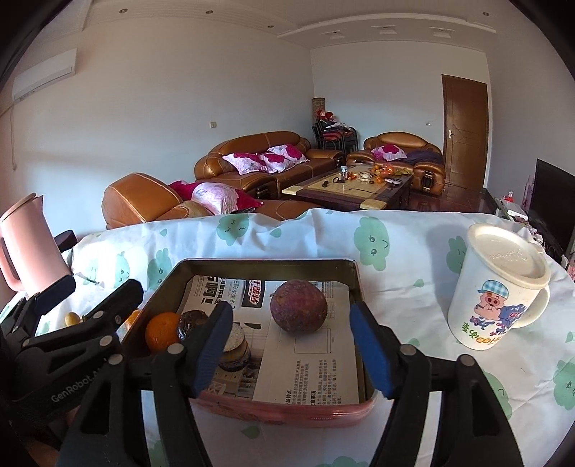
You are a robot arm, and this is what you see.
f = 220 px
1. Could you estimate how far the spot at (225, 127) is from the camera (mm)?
About 2594mm.
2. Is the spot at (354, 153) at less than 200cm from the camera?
No.
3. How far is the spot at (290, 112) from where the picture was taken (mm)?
About 3439mm.
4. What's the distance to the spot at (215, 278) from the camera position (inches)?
About 10.1in.
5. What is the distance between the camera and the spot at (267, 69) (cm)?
About 274.1cm.
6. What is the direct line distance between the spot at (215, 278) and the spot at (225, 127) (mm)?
About 2973mm.
